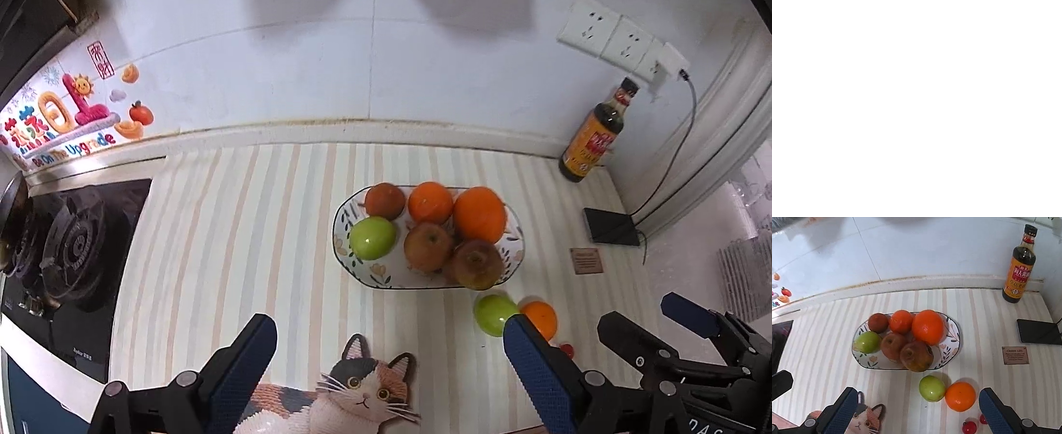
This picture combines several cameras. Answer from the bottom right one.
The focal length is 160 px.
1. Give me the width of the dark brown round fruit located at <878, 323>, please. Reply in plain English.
Measured across, the dark brown round fruit located at <878, 323> comes to 2.1 inches.
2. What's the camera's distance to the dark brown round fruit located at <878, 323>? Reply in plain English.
Relative to the camera, the dark brown round fruit located at <878, 323> sits at a depth of 15.4 inches.
